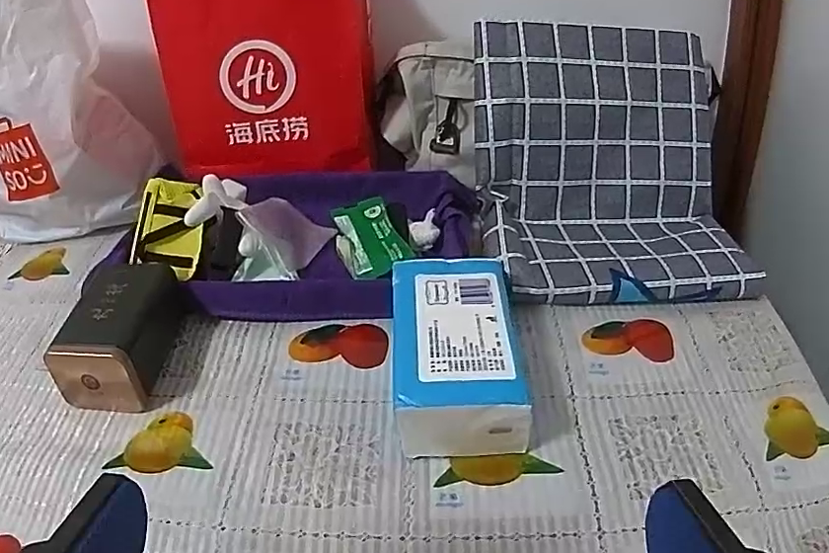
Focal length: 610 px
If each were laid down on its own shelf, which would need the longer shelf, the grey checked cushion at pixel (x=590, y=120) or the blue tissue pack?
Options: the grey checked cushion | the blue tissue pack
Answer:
the grey checked cushion
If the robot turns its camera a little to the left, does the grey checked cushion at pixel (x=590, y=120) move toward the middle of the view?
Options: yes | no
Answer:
no
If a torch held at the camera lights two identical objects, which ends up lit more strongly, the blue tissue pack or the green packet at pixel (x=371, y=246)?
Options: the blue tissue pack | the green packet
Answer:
the blue tissue pack
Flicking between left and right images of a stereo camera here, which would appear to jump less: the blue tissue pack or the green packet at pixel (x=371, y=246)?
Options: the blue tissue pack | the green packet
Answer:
the green packet
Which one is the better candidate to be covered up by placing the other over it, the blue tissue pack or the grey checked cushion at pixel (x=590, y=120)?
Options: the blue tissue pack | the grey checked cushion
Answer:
the blue tissue pack
